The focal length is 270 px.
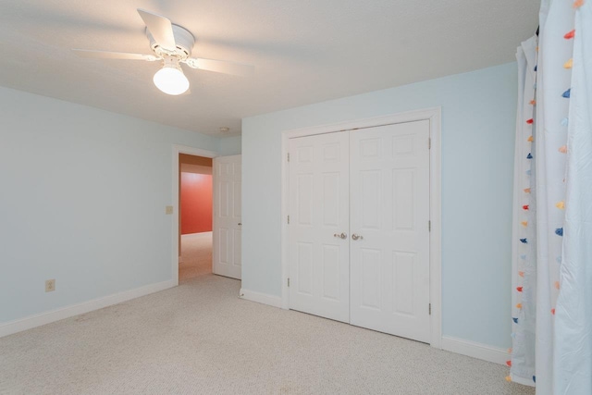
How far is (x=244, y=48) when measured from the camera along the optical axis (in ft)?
6.47

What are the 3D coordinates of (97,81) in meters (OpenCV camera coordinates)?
(-1.84, -1.07, 2.53)

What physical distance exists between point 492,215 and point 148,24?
8.93ft

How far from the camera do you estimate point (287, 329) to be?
279cm

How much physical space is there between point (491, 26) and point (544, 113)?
1068 millimetres

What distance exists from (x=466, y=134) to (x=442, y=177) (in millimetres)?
405

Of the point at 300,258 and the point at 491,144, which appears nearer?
the point at 491,144

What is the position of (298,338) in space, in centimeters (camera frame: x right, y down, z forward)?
(2, 135, 262)

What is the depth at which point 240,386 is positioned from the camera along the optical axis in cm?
193

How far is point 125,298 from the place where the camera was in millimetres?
3553

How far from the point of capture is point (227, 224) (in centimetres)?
474

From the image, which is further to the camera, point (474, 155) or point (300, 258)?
point (300, 258)

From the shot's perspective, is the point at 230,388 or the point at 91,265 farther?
the point at 91,265

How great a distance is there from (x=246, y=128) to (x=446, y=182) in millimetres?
2475

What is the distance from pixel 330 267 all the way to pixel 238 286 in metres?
1.83

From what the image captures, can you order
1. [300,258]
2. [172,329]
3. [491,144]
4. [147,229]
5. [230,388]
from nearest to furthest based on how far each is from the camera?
1. [230,388]
2. [491,144]
3. [172,329]
4. [300,258]
5. [147,229]

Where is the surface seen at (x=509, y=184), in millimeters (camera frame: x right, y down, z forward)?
(1717, -104, 2203)

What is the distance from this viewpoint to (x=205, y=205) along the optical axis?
9.58m

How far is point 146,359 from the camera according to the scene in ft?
7.39

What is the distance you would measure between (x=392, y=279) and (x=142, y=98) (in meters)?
3.23

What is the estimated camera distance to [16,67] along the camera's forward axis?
2.25 meters

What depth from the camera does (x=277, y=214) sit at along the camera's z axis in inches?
134

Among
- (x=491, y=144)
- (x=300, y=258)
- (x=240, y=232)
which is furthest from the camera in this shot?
(x=240, y=232)
